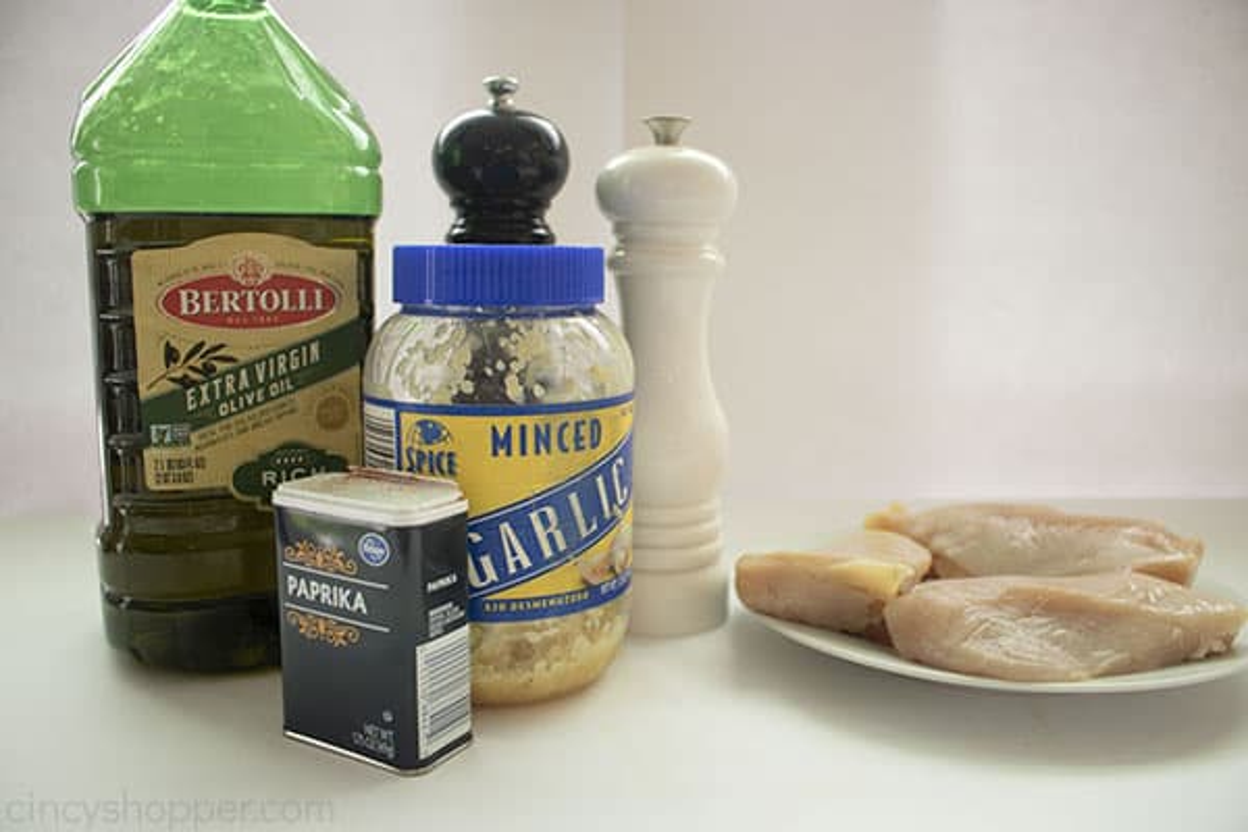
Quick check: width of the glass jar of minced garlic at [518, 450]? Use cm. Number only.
10

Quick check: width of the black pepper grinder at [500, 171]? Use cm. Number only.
5

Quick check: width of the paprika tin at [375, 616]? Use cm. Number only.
7

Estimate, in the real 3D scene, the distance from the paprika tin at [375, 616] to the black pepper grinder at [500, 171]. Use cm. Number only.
18

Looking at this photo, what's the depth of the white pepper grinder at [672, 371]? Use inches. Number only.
30

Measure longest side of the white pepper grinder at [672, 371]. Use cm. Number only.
22

